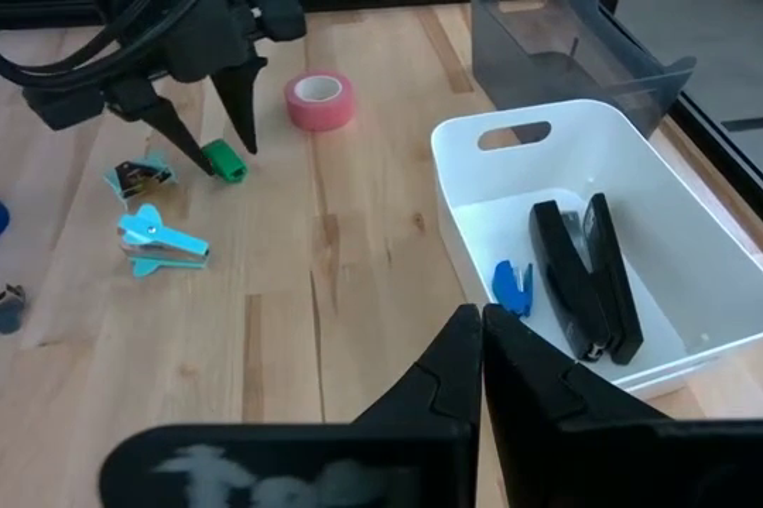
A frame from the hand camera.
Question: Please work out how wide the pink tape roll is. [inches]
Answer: 2.4in

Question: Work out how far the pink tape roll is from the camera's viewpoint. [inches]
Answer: 17.1in

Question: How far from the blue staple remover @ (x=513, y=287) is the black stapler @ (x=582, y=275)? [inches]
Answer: 1.7in

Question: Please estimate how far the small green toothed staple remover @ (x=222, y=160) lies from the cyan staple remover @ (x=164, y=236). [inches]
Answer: 3.7in

